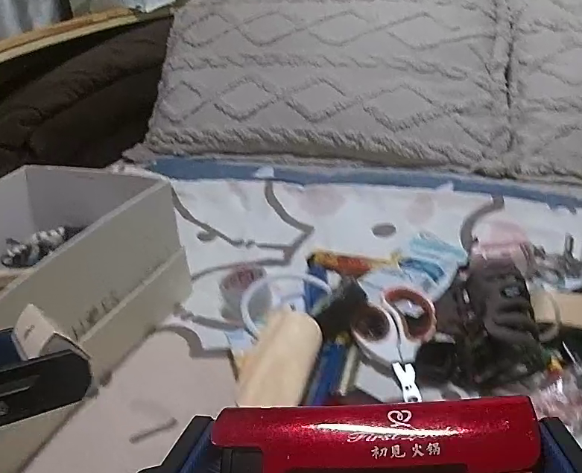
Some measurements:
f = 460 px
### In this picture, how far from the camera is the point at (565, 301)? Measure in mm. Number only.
267

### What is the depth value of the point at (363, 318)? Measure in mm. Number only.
318

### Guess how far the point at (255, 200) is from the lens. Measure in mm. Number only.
568

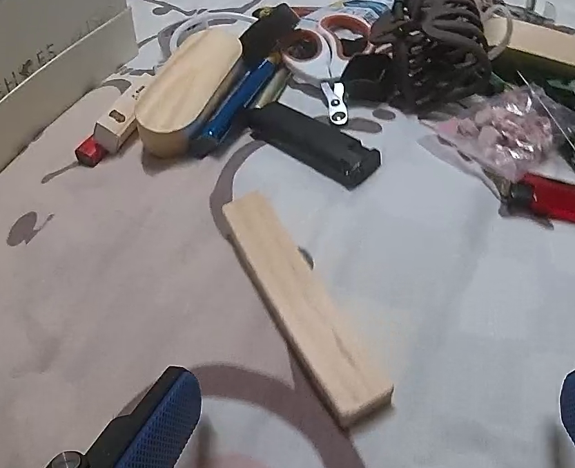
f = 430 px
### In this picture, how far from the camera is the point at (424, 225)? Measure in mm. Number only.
167

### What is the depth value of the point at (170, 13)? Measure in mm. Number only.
420

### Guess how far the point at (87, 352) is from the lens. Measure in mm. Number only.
151

